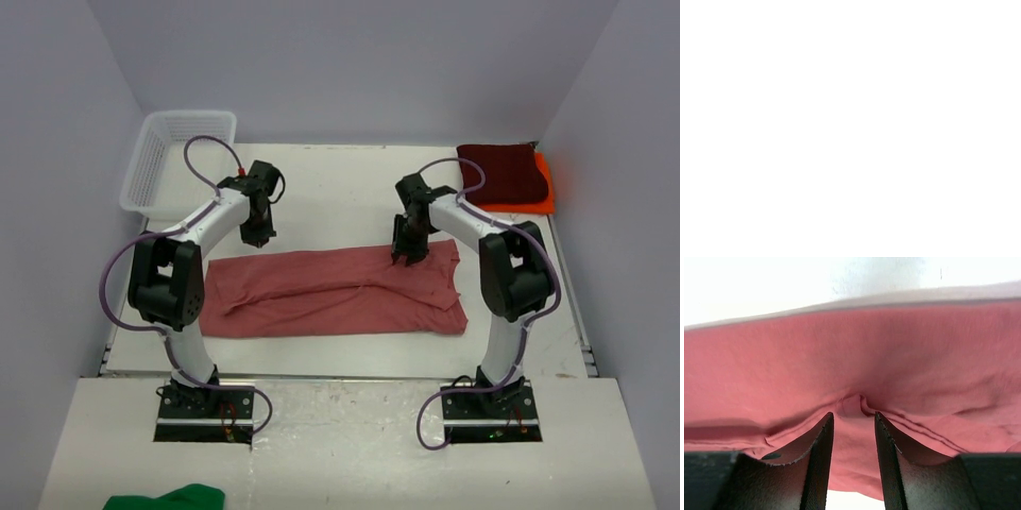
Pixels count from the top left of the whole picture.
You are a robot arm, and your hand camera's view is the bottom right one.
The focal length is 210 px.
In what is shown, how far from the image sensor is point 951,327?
4.37 inches

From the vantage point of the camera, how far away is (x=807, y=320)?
0.408 feet

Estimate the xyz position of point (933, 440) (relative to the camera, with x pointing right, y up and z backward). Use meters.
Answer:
(0.063, -0.044, -0.169)

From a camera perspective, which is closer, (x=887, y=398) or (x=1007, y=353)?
(x=1007, y=353)

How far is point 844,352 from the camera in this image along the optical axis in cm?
13.4

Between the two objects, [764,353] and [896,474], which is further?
[764,353]

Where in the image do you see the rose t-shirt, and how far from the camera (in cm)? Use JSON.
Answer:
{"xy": [853, 352], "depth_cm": 13.3}

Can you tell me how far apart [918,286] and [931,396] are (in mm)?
71

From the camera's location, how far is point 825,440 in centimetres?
10.5

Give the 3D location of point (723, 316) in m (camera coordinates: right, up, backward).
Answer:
(-0.089, 0.047, -0.137)

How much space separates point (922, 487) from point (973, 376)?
3.81 inches

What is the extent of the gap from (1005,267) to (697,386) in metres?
0.23

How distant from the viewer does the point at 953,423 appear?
15.5 cm

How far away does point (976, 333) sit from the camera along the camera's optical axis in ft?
0.36

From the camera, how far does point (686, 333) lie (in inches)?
5.66

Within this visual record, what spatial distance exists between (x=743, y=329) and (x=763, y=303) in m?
0.02

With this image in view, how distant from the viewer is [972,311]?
105 mm
